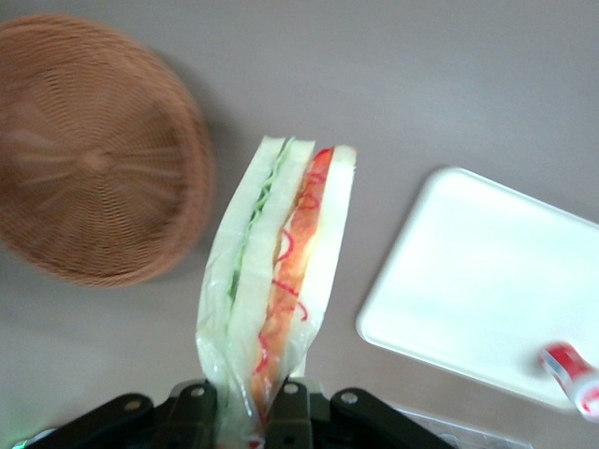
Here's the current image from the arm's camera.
If I'm looking through this camera, how far away is the spot at (73,244)?
0.438 m.
If I'm looking through this camera, how far away is the tray seen at (487,282)?
0.484 m.
If I'm looking through this camera, how far away is the round wicker basket seen at (89,151)?
0.416 m.
If I'm looking through this camera, how far away is the sandwich seen at (278,282)?
0.126 m.
If I'm looking through this camera, how far away is the spot at (316,204)?
0.142 m.
If I'm looking through this camera, how far away is the spot at (465,222)?
0.453 m.
What's the camera depth reading for the spot at (248,324)?
0.121 m.
Estimate how far the round wicker basket seen at (89,151) lies from the tray seen at (487,282) in the physical scene.
0.523 m.
